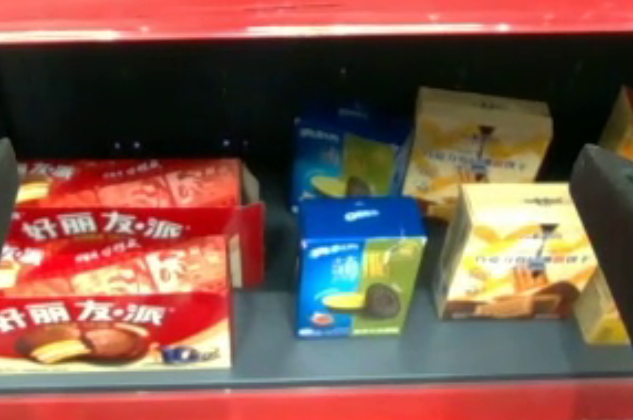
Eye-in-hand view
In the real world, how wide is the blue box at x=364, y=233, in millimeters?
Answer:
roughly 97 mm
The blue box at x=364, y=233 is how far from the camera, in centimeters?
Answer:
roughly 56.9 cm
